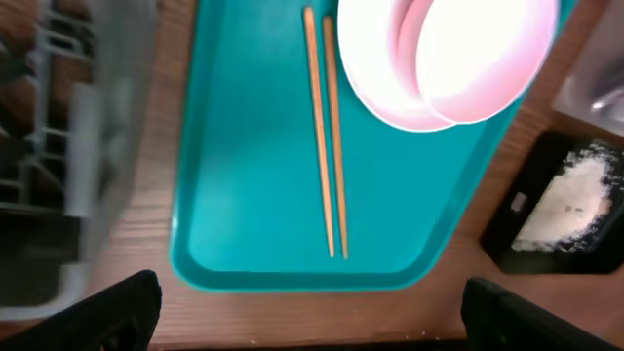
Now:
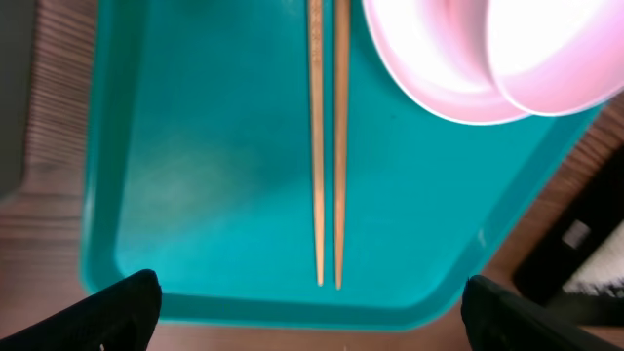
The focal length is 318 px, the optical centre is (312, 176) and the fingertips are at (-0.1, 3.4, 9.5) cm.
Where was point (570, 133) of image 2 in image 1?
[498, 128]
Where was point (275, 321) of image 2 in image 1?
[301, 286]
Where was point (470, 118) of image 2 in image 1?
[420, 128]
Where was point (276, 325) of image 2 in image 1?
[302, 289]
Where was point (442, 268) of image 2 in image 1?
[421, 239]
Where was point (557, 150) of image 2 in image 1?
[491, 142]
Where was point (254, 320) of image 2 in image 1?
[285, 286]
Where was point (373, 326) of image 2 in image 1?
[374, 287]
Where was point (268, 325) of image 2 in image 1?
[296, 289]
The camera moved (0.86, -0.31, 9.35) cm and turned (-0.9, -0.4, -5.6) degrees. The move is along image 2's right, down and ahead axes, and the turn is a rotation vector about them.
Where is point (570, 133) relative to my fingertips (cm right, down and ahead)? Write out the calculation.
In image 1: (498, 128)
Lens distortion: small
With the camera's turn undone = (498, 128) rotated by (0.9, 0.4, 5.6) degrees = (505, 141)
Shift in x = 505 − 570 = -65 px
Pixels from centre = 505 − 312 = 193 px
Depth = (focal length × move right − pixels from centre × move ahead) ÷ shift = (318 × 0.86 − 193 × 9.35) ÷ (-65) = (273.48 − 1804.55) ÷ (-65) = -1531.07 ÷ (-65) = 23.6 cm
Right of the camera ≈ 19.5 cm
Down from the camera ≈ -3.3 cm
Offset = (right, down, depth) − fingertips = (19.5, -3.3, 23.6) − (-0.1, 3.4, 9.5) = (19.6, -6.7, 14.1) cm
Between the fingers? no
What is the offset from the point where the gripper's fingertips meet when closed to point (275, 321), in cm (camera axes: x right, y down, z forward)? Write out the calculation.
In image 1: (301, 286)
Lens distortion: small
With the camera's turn undone = (301, 286) rotated by (0.9, 0.4, 5.6) degrees = (293, 279)
Shift in y = 279 − 321 = -42 px
Pixels from centre = 279 − 176 = 103 px
Depth = (focal length × move down − pixels from centre × move ahead) ÷ shift = (318 × (-0.31) − 103 × 9.35) ÷ (-42) = (-98.58 − 963.05) ÷ (-42) = -1061.63 ÷ (-42) = 25.3 cm
Right of the camera = (x − centre x) × depth ÷ focal length = (275 − 312) × 25.3 ÷ 318 = -2.9 cm
Down from the camera = (y − centre y) × depth ÷ focal length = (321 − 176) × 25.3 ÷ 318 = 11.5 cm
Offset = (right, down, depth) − fingertips = (-2.9, 11.5, 25.3) − (-0.1, 3.4, 9.5) = (-2.8, 8.1, 15.8) cm
Between the fingers? no
